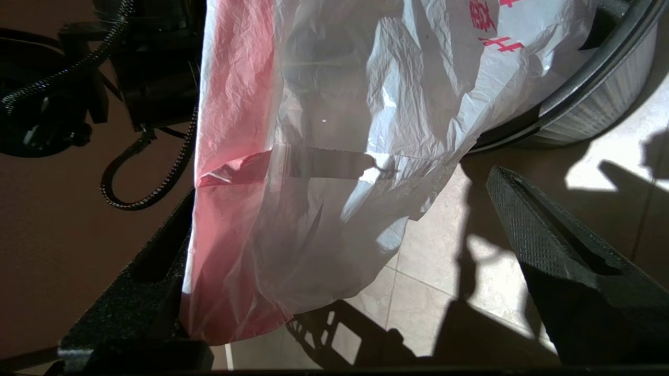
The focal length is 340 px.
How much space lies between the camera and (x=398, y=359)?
573 millimetres

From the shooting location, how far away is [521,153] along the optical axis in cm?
44.4

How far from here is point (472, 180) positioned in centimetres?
48.9

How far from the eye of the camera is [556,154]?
413mm

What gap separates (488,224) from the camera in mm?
469

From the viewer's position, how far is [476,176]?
486 mm
